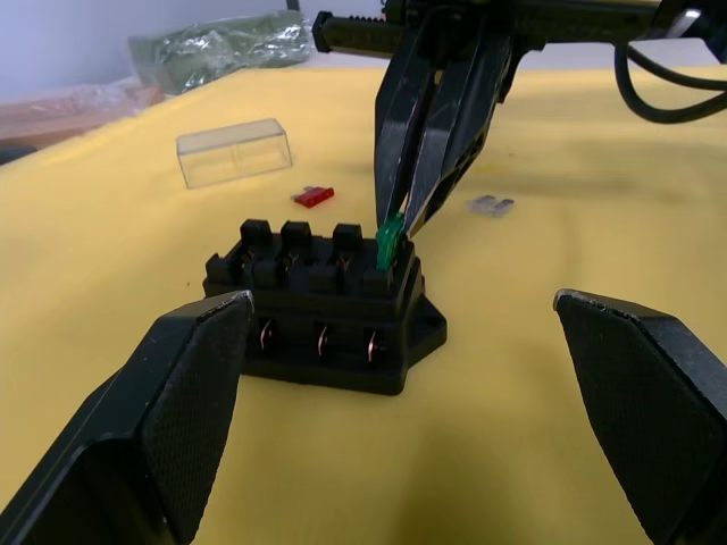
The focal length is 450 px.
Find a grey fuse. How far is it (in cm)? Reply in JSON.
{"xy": [491, 206], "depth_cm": 21.6}
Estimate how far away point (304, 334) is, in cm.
13.4
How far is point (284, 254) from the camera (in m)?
0.15
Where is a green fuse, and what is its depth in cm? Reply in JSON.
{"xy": [390, 242], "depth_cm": 13.1}
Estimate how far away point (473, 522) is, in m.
0.09
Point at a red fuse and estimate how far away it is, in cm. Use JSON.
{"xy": [314, 196], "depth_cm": 24.1}
